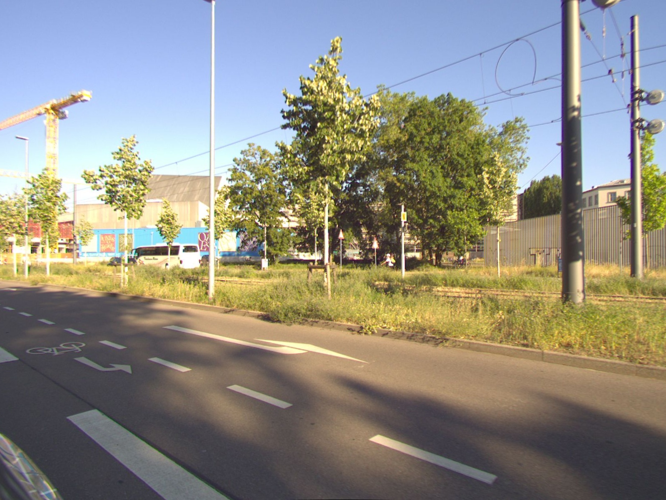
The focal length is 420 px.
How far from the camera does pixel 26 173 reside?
26545 mm

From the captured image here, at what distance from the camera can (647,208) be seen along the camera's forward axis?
83.1 feet

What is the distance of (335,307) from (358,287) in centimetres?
226

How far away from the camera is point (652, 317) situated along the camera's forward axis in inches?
242

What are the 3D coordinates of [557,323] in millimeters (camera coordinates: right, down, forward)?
(3639, 1157, 6645)

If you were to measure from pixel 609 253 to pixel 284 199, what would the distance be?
31.0m

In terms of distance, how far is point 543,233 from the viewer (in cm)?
3634

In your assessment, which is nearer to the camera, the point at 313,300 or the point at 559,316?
the point at 559,316

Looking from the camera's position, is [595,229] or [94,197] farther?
[595,229]

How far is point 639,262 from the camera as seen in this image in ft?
102

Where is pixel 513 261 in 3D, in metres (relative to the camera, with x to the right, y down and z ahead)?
(16.78, 0.98, 38.18)

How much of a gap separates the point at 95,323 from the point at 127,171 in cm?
1037

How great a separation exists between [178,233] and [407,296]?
31504mm

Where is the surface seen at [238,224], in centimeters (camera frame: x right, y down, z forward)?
(-1074, -279, 4786)

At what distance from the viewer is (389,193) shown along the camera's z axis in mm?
39097

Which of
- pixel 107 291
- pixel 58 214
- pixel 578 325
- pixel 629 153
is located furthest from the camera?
pixel 629 153

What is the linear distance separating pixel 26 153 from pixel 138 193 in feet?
48.0

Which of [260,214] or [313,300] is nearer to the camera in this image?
[313,300]

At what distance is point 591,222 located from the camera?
33.6 metres

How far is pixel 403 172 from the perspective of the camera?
39914 mm

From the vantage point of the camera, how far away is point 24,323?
9.43 m

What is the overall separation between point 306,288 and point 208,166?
16.6 feet

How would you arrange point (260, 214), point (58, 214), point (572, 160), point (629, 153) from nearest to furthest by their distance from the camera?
point (572, 160) → point (58, 214) → point (629, 153) → point (260, 214)
